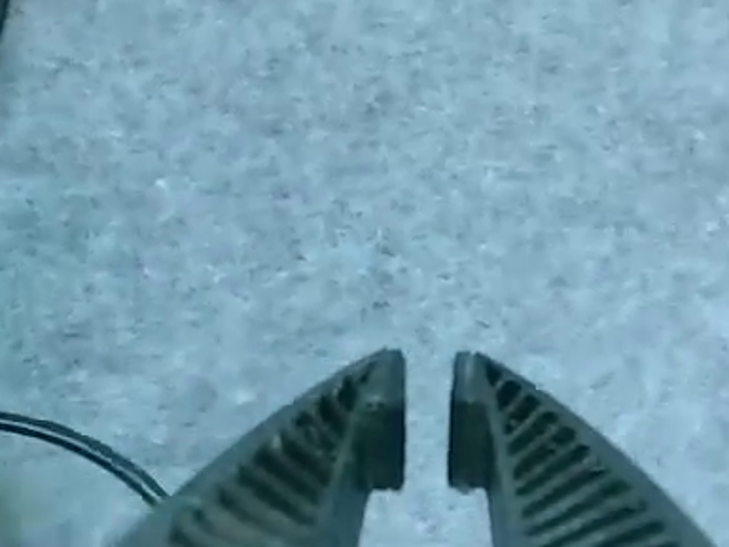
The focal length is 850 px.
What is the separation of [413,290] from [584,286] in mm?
48

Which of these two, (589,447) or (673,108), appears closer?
(589,447)

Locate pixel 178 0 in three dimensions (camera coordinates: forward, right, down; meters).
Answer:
(0.231, -0.049, -0.073)

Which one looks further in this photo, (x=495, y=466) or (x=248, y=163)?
(x=248, y=163)

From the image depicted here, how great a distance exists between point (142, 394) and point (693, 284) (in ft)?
0.497

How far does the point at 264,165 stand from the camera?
0.229 metres

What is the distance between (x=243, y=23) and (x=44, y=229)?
0.241ft

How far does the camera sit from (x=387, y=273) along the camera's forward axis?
0.755 ft

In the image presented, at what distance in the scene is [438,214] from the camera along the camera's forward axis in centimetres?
23.2

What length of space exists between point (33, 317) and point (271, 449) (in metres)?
0.136

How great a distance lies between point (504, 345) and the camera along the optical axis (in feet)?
0.757

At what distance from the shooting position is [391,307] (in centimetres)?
22.9

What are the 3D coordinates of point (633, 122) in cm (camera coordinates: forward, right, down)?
(23.9, 7.8, -4.4)

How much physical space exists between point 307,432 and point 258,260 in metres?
0.122

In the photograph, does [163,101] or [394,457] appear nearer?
[394,457]

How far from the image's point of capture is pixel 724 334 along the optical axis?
23.6 cm

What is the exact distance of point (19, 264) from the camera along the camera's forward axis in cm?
22.3

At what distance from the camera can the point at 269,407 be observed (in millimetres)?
225

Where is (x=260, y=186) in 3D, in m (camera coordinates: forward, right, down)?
(0.229, -0.027, -0.023)

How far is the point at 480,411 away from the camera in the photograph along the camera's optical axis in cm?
11.4
